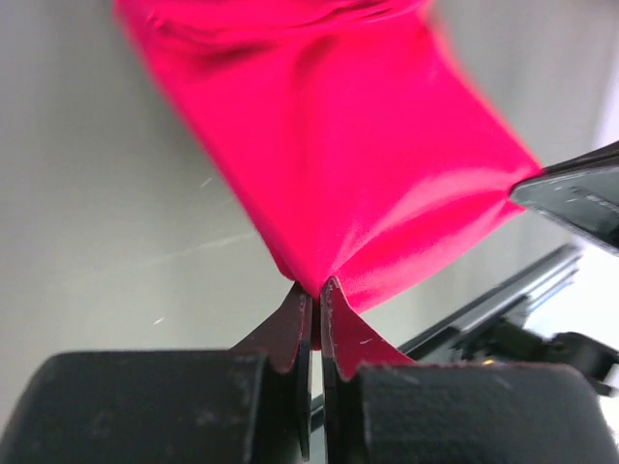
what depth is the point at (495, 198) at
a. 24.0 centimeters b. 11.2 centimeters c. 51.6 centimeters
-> a.
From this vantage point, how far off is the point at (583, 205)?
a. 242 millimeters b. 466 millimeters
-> a.
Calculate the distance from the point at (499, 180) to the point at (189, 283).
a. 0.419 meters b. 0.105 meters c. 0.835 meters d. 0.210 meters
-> d.
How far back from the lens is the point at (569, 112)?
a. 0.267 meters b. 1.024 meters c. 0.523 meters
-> c.
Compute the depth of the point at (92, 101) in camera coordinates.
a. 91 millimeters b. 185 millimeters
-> b.
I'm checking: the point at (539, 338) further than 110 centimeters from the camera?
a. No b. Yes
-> a.
